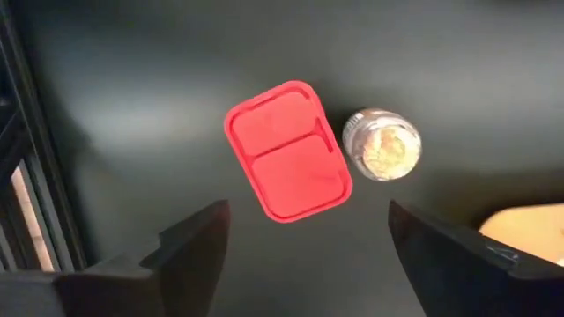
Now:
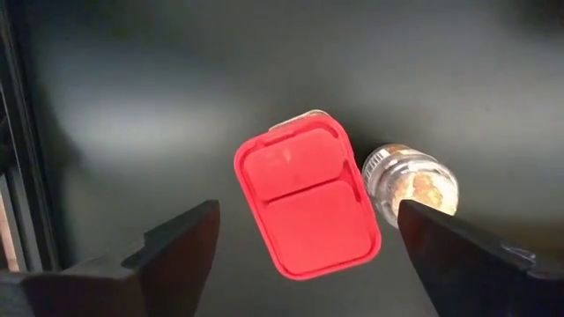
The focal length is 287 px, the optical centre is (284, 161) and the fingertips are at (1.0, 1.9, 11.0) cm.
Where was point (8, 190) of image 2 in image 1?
[29, 177]
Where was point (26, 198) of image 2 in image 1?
[48, 188]
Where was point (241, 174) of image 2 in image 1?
[231, 136]
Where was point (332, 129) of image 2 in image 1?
[305, 91]
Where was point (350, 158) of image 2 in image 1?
[321, 115]
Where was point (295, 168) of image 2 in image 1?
[275, 127]
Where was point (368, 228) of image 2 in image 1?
[340, 174]
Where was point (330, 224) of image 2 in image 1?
[309, 173]
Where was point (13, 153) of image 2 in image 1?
[30, 141]
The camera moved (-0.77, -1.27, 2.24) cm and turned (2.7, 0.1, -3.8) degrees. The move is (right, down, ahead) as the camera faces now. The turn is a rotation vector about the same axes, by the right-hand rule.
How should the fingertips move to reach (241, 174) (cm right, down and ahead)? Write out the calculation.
Match in image 1: (231, 136)
Lens distortion: small
Corrected for the turn = (231, 136) rotated by (-2.7, -0.1, 3.8) degrees = (232, 146)
Parallax in y = 146 - 174 = -28 px
Pixels from centre = 146 - 161 = -15 px
Depth = (focal length * move down - pixels from centre * move ahead) / parallax = (287 * (-1.27) - (-15) * 2.24) / (-28) = (-364.49 - (-33.6)) / (-28) = -330.89 / (-28) = 11.8 cm
Right of the camera = (x - centre x) * depth / focal length = (241 - 284) * 11.8 / 287 = -1.8 cm
Down from the camera = (y - centre y) * depth / focal length = (174 - 161) * 11.8 / 287 = 0.5 cm
Offset = (right, down, depth) - fingertips = (-1.8, 0.5, 11.8) - (1.0, 1.9, 11.0) = (-2.8, -1.4, 0.8) cm
Between the fingers? maybe
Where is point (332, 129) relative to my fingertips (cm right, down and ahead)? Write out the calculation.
Match in image 1: (305, 91)
Lens distortion: small
Corrected for the turn = (305, 91) rotated by (-2.7, -0.1, 3.8) degrees = (308, 107)
Parallax in x = 308 - 332 = -24 px
Pixels from centre = 308 - 284 = 24 px
Depth = (focal length * move right - pixels from centre * move ahead) / parallax = (287 * (-0.77) - 24 * 2.24) / (-24) = (-220.99 - 53.76) / (-24) = -274.75 / (-24) = 11.4 cm
Right of the camera = (x - centre x) * depth / focal length = (332 - 284) * 11.4 / 287 = 1.9 cm
Down from the camera = (y - centre y) * depth / focal length = (129 - 161) * 11.4 / 287 = -1.3 cm
Offset = (right, down, depth) - fingertips = (1.9, -1.3, 11.4) - (1.0, 1.9, 11.0) = (0.9, -3.2, 0.4) cm
Between the fingers? no
